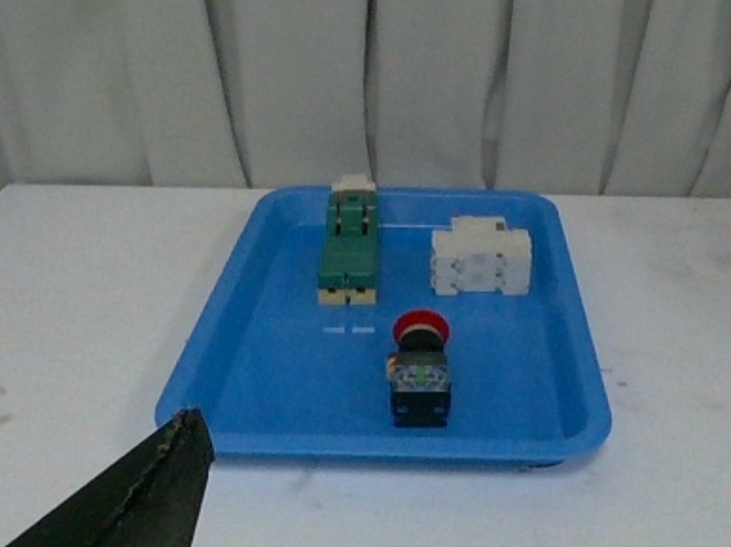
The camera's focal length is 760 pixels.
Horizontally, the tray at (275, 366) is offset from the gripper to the left.
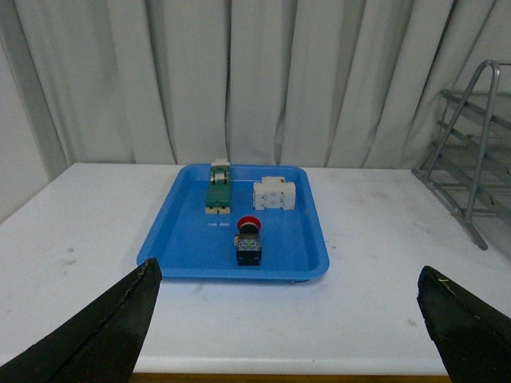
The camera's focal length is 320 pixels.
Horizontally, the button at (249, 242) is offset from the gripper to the left.
